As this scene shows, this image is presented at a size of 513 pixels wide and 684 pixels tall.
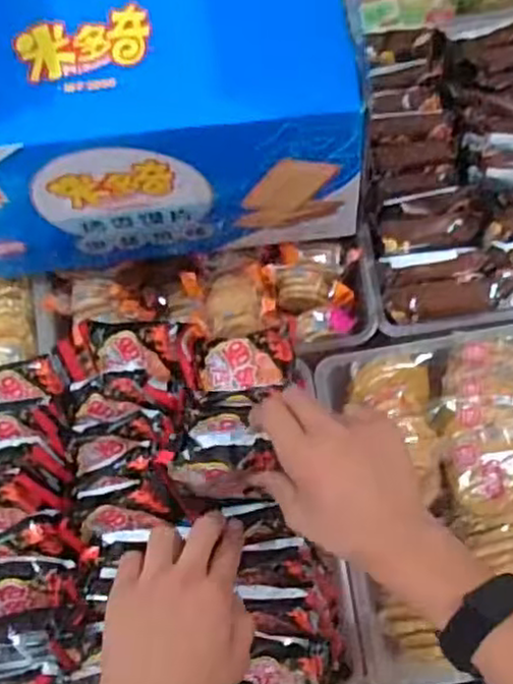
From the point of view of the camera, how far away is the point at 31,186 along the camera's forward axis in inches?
21.17

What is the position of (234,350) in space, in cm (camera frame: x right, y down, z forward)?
(-1.5, 1.1, 58.0)

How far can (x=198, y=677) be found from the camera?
1.269ft

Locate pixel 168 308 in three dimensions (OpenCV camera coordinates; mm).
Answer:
(-83, -26, 719)

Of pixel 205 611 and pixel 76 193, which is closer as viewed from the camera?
pixel 205 611

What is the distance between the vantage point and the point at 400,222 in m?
0.639

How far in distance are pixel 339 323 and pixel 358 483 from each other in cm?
24.8

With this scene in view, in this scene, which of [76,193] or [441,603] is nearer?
[441,603]

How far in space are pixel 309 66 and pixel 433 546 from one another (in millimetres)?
315

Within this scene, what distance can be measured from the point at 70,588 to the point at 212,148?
1.071ft

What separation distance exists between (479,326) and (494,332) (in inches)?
0.53

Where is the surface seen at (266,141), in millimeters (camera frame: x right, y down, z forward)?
(10, -130, 513)

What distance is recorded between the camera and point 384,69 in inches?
26.69

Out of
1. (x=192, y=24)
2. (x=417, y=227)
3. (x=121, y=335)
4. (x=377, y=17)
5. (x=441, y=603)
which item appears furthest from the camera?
(x=377, y=17)

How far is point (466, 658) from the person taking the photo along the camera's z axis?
0.352 m

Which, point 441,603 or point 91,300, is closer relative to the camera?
point 441,603

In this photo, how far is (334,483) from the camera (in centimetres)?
41.8

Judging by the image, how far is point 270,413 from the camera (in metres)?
0.445

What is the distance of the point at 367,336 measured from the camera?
0.633 metres

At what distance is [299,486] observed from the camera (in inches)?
16.98

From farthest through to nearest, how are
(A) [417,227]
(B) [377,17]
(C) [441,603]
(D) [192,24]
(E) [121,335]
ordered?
(B) [377,17] → (A) [417,227] → (E) [121,335] → (D) [192,24] → (C) [441,603]

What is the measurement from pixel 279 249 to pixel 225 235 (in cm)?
5.6

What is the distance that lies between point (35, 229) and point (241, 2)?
0.277 metres
